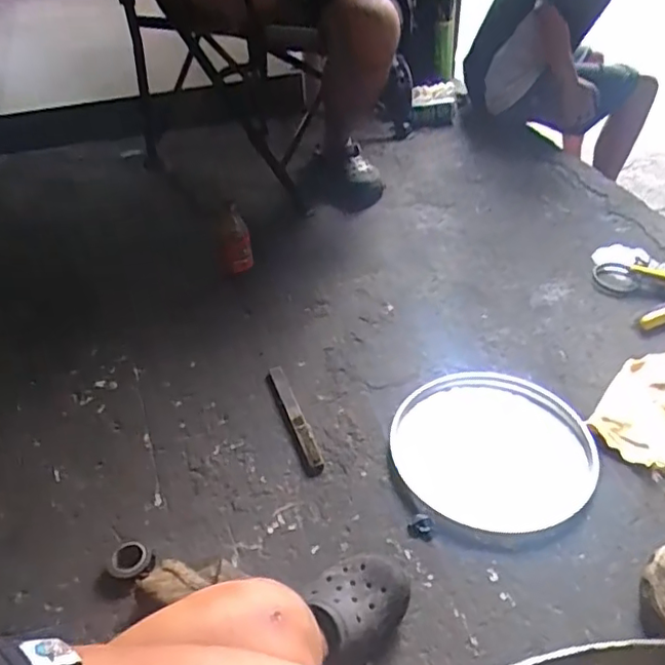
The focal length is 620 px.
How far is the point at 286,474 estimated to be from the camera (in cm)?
94.6

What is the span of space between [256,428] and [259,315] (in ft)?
0.907

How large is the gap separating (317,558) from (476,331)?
1.820 feet

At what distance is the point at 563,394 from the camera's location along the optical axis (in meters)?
1.040

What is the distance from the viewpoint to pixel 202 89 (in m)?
1.810

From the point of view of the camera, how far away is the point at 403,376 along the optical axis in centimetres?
111.4

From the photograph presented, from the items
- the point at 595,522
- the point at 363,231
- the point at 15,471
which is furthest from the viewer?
the point at 363,231

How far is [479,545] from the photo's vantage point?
0.844 metres

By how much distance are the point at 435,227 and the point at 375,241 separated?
0.164 m

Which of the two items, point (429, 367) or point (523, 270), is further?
point (523, 270)

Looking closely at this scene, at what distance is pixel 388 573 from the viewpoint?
75.7 centimetres

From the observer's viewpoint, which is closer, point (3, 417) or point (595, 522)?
point (595, 522)

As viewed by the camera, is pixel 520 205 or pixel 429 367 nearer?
pixel 429 367

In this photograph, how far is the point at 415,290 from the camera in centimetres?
127.9

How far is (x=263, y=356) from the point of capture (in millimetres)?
1147

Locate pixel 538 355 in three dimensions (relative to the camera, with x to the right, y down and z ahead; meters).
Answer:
(0.377, 0.043, 1.129)

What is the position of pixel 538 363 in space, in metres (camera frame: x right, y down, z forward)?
(0.372, 0.057, 1.113)

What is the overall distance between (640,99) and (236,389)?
147.1 centimetres

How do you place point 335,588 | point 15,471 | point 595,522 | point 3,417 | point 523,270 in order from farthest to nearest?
point 523,270 → point 3,417 → point 15,471 → point 595,522 → point 335,588

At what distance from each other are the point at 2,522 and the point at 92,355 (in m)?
0.310

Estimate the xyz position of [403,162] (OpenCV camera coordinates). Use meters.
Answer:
(0.193, -0.458, 1.672)

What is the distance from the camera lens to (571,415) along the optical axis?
0.990m

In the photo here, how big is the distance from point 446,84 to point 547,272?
3.119 ft
